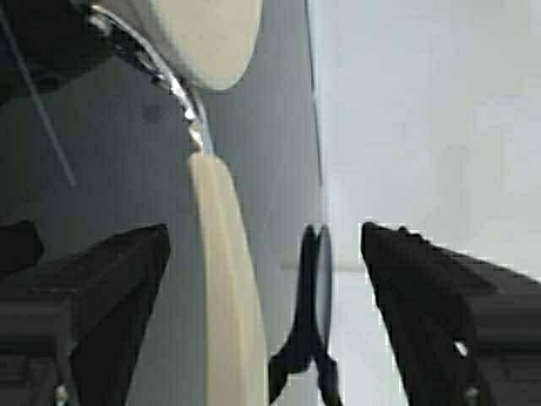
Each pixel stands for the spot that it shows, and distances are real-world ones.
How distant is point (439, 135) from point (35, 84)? 27.1 inches
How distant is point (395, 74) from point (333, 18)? 4.4 inches
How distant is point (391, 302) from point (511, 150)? 27.5 inches
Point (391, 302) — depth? 4.9 inches
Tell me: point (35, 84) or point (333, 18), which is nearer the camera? Point (35, 84)
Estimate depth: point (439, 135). 30.2 inches
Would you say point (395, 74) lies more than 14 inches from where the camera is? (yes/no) Yes
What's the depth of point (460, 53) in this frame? 28.6 inches
